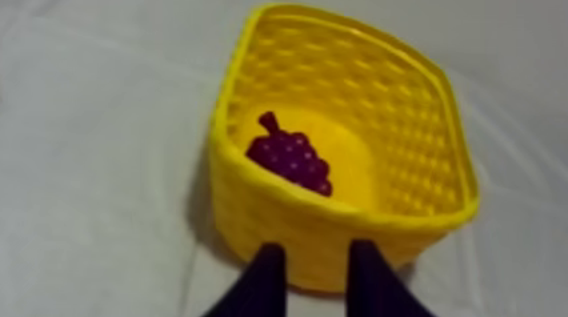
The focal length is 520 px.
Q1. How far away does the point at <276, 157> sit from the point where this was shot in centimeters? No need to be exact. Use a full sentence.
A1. The camera sees the point at <276, 157> at a depth of 39 centimetres.

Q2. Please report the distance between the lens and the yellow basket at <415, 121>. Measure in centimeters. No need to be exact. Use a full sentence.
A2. The yellow basket at <415, 121> sits 42 centimetres from the camera.

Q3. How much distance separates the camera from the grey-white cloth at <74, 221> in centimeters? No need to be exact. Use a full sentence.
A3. From where the picture was taken, the grey-white cloth at <74, 221> is about 33 centimetres away.

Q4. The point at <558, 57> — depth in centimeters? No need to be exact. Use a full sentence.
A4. In this image, the depth of the point at <558, 57> is roughly 62 centimetres.

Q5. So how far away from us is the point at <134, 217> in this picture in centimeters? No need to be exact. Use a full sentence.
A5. Looking through the camera, the point at <134, 217> is about 35 centimetres away.

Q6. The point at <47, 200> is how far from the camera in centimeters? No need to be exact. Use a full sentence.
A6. From the viewpoint of this photo, the point at <47, 200> is 34 centimetres away.

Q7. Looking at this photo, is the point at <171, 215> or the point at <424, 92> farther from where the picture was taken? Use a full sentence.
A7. Of the point at <171, 215> and the point at <424, 92>, the one with the larger depth is the point at <424, 92>.

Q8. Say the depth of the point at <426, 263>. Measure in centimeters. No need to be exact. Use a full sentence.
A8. The estimated depth of the point at <426, 263> from the camera is 41 centimetres.

